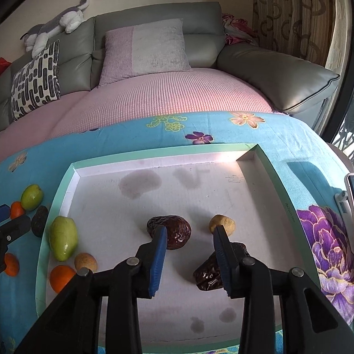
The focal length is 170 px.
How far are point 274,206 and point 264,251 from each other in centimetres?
6.2

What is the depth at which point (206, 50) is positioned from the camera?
0.698 m

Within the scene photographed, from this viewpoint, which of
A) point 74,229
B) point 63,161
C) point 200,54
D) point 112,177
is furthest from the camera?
point 200,54

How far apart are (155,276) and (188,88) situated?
49.2 centimetres

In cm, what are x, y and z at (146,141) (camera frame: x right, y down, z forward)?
(-5.6, -6.3, 29.1)

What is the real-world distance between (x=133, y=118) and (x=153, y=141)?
0.148m

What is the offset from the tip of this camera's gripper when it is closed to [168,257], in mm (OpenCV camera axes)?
(-20, 38, 31)

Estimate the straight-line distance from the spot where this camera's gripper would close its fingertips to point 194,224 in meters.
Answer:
0.056

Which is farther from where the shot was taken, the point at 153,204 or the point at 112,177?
the point at 112,177

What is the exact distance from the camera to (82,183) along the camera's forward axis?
9.28 inches

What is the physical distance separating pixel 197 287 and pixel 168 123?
29.1cm

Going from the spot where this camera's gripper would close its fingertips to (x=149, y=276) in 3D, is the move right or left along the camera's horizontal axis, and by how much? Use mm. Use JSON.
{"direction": "left", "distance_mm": 24}

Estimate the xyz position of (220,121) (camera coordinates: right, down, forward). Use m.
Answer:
(0.087, -0.117, 0.325)

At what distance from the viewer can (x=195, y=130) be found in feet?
0.998

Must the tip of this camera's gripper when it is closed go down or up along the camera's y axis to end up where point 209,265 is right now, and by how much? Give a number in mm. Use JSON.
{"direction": "down", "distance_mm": 32}

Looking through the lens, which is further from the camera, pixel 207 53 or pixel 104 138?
pixel 207 53

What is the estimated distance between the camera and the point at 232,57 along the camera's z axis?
627 mm

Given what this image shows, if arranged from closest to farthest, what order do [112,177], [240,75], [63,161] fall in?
[112,177], [63,161], [240,75]

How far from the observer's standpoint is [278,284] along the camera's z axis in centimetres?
5.7

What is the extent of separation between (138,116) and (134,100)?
0.236 feet

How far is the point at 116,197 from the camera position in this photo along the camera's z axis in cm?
21.4

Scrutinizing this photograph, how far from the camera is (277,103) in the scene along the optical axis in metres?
0.406

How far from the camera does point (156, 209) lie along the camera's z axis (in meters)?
0.197

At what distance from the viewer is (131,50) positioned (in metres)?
0.558

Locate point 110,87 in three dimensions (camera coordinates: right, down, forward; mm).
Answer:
(-265, -358, 556)

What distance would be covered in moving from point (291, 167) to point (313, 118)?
0.415 meters

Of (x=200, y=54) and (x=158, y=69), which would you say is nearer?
(x=158, y=69)
